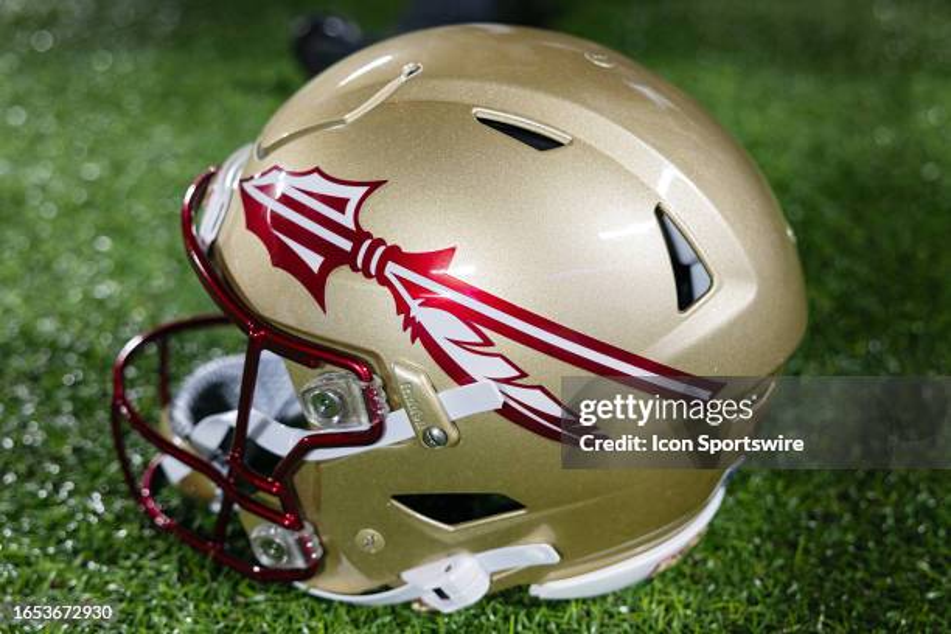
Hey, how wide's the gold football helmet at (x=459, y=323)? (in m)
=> approximately 0.267 m
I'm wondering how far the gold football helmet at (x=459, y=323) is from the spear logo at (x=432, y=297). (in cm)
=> approximately 1.6 cm
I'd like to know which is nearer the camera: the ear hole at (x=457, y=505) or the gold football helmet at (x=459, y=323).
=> the gold football helmet
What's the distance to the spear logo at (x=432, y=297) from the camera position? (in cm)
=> approximately 71.5 cm
